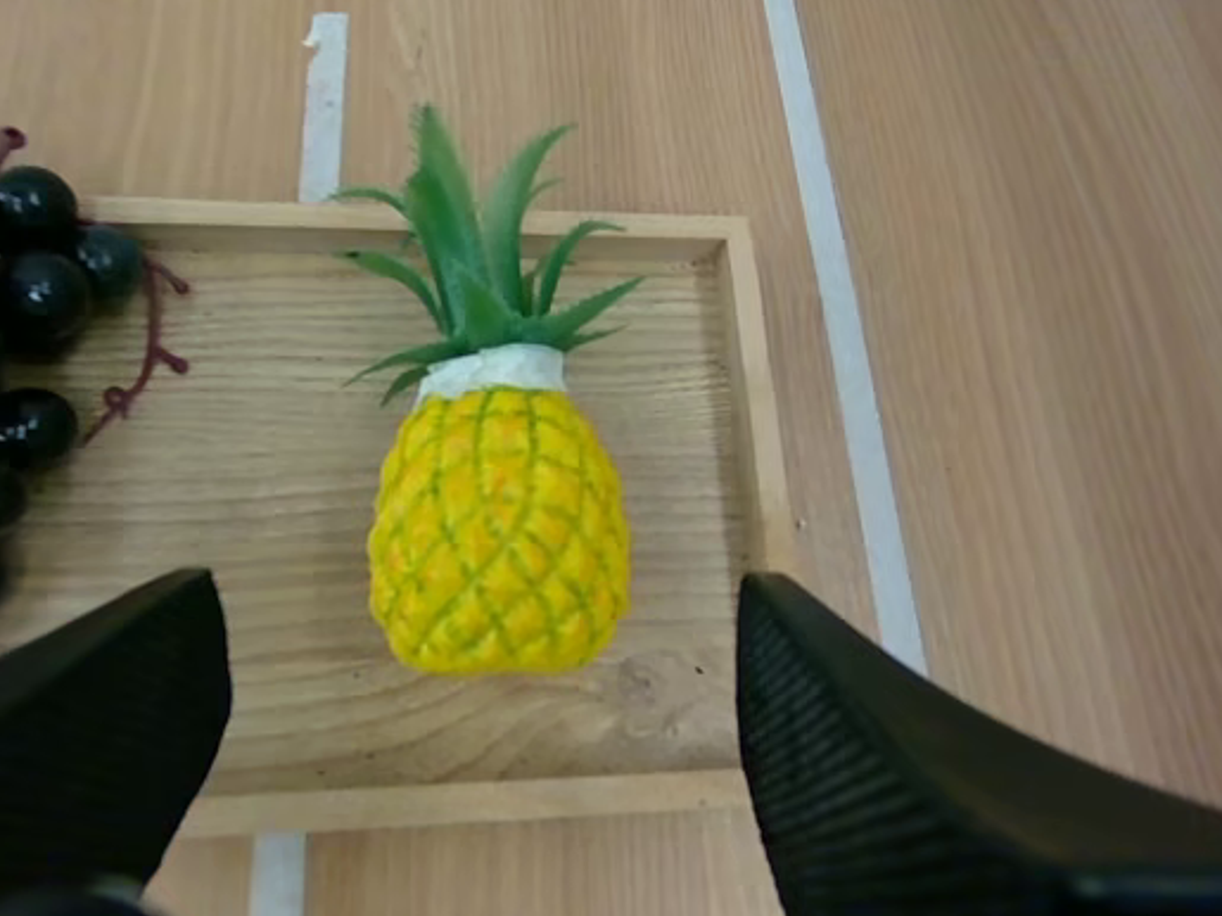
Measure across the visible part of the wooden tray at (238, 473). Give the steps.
Real span: about 15.6 cm
Edge pixels: (350, 827), (369, 210)
Span in pixels = sqrt((369 - 350)^2 + (827 - 210)^2) = 617 px
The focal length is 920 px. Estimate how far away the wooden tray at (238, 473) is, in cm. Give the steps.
Distance from the camera = focal length * real span / span in pixels = 920 * 15.6 / 617 = 23.3 cm
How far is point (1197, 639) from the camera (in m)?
0.265
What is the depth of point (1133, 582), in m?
0.270
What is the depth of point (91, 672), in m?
0.087
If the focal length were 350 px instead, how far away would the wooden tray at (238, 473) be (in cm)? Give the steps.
Distance from the camera = focal length * real span / span in pixels = 350 * 15.6 / 617 = 8.8 cm
